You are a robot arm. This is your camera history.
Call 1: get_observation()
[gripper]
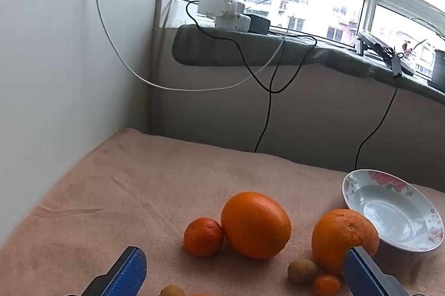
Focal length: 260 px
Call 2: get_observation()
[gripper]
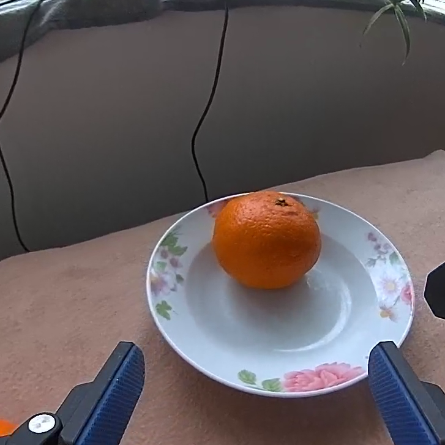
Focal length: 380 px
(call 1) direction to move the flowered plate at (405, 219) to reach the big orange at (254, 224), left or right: left
